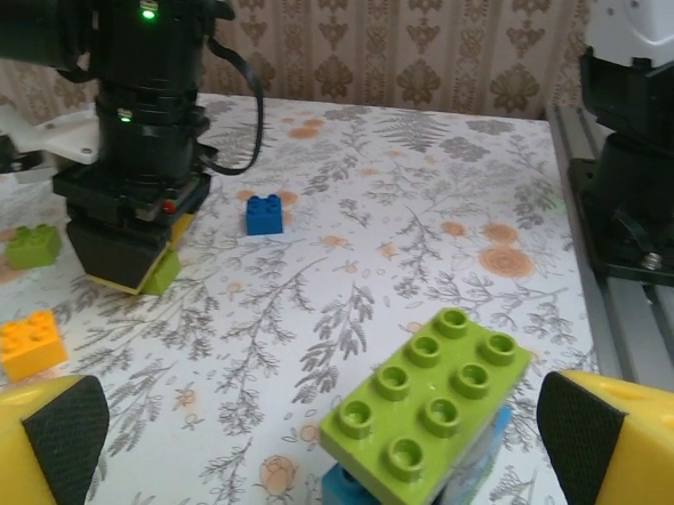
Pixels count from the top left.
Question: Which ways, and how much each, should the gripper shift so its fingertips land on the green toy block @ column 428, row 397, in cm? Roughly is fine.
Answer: Right by 3 cm / down by 2 cm / forward by 2 cm.

